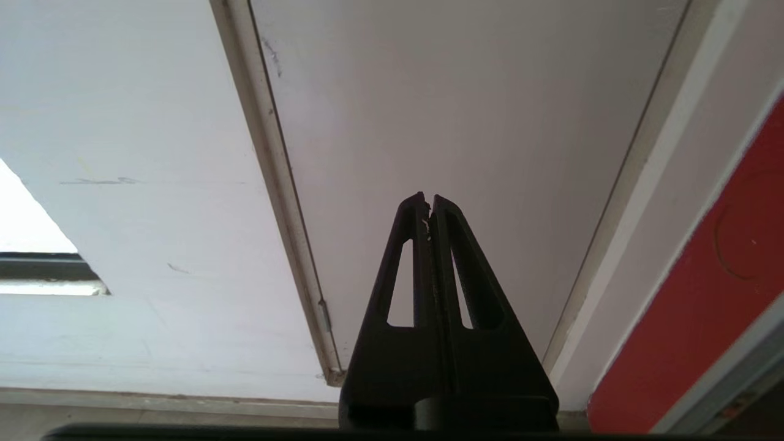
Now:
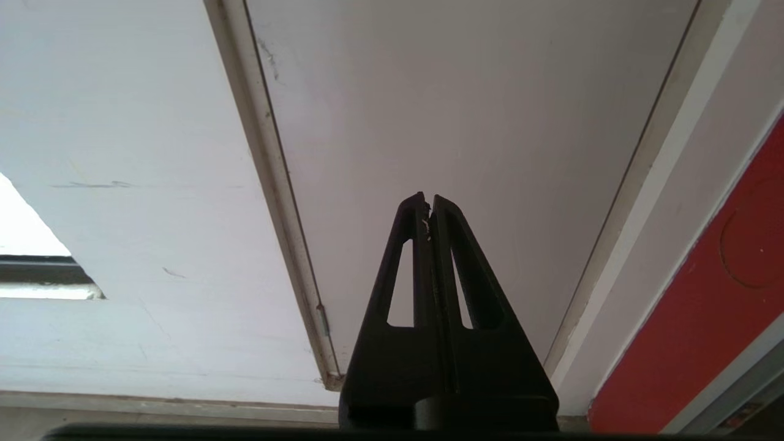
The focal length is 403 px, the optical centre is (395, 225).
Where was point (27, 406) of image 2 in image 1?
[32, 403]
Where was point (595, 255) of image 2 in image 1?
[592, 249]
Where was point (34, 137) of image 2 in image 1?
[43, 134]
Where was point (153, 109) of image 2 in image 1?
[159, 107]
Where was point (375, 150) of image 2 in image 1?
[376, 147]
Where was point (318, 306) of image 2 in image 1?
[320, 302]
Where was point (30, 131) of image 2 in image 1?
[39, 128]
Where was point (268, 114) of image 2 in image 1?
[271, 111]
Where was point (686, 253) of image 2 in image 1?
[682, 247]
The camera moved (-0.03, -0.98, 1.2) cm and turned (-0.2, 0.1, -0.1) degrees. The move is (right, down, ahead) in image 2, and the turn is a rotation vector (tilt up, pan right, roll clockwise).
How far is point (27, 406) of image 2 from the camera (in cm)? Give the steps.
Match in image 1: (32, 403)
Lens distortion: small
Without the rotation = (32, 403) rotated by (0.2, -0.1, 0.1) degrees = (31, 401)
Disparity in y = 401 - 406 = -5 px, too small to triangulate
Depth by eye: about 123.8 cm
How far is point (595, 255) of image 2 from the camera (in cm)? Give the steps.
Match in image 1: (592, 249)
Lens distortion: small
Without the rotation = (592, 249) rotated by (0.2, -0.1, 0.1) degrees = (591, 248)
Disparity in y = 248 - 255 = -7 px, too small to triangulate
Depth by eye: about 70.6 cm
